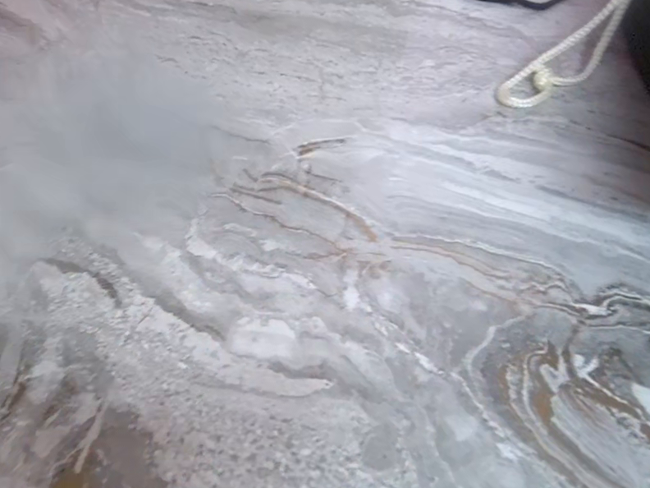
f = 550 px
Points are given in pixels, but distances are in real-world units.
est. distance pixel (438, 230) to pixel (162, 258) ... 10.9cm
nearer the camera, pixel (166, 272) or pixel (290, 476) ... Pixel (290, 476)
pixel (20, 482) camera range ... 15.4cm
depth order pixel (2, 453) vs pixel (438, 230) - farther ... Pixel (438, 230)
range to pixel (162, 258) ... 21.0cm
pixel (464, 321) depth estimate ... 22.3cm
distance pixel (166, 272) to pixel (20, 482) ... 8.7cm
